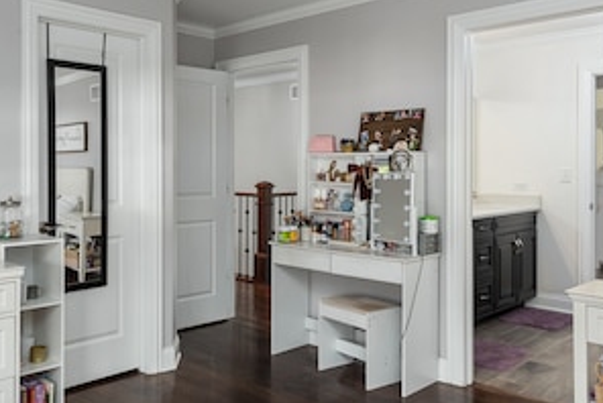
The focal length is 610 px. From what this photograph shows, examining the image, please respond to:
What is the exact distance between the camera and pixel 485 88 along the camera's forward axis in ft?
20.8

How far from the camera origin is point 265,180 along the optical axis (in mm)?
7715

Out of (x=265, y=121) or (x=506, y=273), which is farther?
(x=265, y=121)

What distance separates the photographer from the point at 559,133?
589cm

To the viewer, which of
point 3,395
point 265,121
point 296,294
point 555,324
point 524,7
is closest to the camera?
point 3,395

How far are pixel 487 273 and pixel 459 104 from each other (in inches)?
72.8

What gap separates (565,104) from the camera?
230 inches

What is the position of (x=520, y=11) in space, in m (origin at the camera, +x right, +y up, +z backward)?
(1.18, 1.06, -3.60)

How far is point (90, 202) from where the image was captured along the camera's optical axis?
11.4ft

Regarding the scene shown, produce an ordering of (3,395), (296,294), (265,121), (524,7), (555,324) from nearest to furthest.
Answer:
(3,395) < (524,7) < (296,294) < (555,324) < (265,121)

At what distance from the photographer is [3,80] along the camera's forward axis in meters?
2.95

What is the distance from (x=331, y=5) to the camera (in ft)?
14.2

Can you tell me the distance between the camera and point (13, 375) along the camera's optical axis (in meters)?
2.51

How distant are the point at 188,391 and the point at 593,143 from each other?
4194mm

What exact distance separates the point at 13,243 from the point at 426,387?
8.24 ft

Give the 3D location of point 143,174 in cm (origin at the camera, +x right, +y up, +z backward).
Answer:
(-100, 17, -370)

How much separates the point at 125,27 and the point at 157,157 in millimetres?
814

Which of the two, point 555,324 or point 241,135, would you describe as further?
point 241,135

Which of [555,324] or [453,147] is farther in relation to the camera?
[555,324]

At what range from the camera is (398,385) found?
382 cm

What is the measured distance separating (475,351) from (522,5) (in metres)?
2.36

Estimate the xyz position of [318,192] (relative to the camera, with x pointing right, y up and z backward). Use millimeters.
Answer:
(97, 67, -4361)

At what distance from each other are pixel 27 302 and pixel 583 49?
5.08 metres
